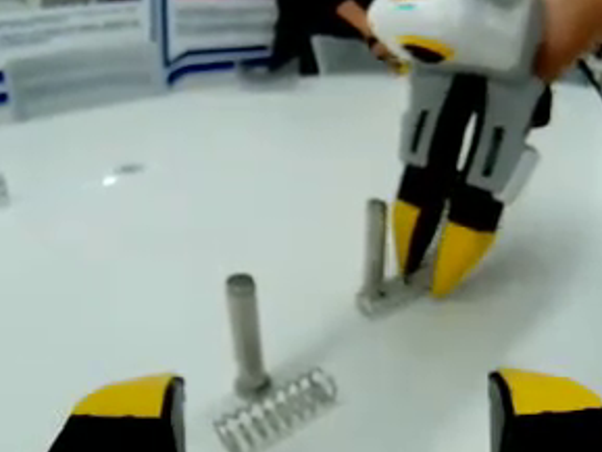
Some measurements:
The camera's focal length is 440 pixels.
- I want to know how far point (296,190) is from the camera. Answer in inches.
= 16.4
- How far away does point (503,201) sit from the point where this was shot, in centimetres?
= 21.2
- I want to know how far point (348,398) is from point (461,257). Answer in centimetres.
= 9.8
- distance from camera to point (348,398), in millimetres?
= 183
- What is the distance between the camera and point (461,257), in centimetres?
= 22.7
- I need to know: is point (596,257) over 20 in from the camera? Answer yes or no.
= no
